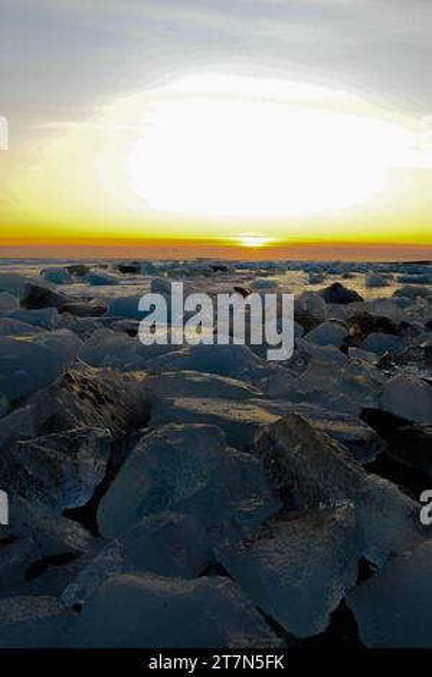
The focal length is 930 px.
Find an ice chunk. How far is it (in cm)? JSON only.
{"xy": [172, 615], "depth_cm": 186.1}
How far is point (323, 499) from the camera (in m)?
2.255
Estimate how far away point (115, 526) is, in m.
2.213
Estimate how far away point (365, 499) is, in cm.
223.4
